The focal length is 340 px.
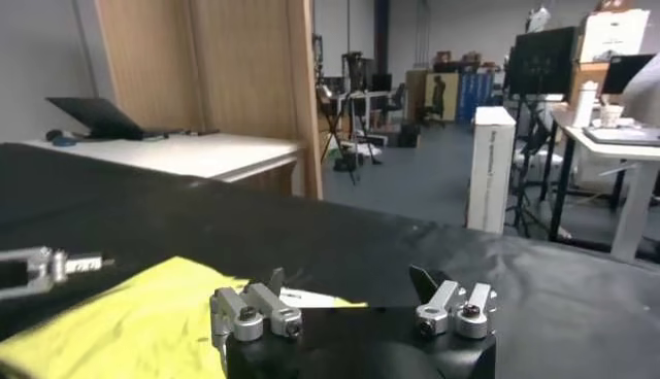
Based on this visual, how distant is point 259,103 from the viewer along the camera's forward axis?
1676mm

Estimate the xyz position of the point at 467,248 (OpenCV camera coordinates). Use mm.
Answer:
(190, 75, 477)

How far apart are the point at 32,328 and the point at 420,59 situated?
23.303 feet

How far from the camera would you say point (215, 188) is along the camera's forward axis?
0.784 m

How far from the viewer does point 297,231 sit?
549 mm

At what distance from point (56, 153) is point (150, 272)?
3.807 feet

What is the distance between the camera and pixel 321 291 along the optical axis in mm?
394

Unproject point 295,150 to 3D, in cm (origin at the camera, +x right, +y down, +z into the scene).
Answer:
(-14.2, -17.0, 130.8)

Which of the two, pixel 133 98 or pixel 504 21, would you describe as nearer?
pixel 133 98

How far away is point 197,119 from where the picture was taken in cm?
185.3

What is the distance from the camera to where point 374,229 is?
0.548 metres

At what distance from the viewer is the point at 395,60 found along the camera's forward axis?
6710 mm

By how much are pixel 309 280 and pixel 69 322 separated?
0.838 feet

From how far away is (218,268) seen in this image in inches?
17.76

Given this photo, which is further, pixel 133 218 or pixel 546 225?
pixel 546 225

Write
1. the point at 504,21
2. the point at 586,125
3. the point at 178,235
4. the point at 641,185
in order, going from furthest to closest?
the point at 504,21
the point at 586,125
the point at 641,185
the point at 178,235

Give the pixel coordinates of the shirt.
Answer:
[145, 314]

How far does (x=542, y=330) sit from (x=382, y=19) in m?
7.138
